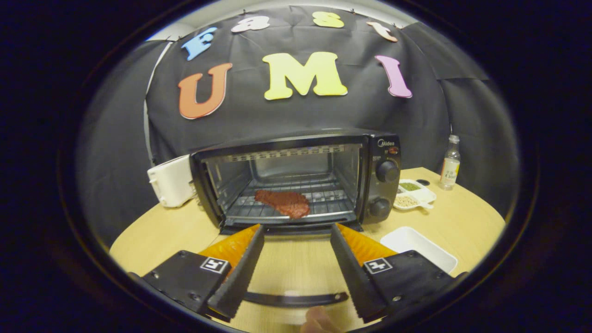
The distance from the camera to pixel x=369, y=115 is 55.5 centimeters.
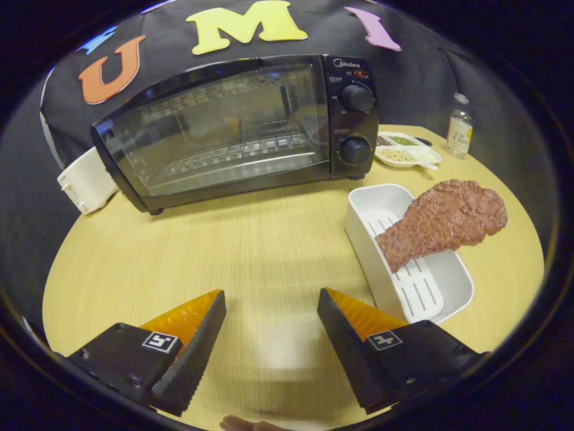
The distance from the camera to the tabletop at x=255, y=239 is 20.4 centimeters.
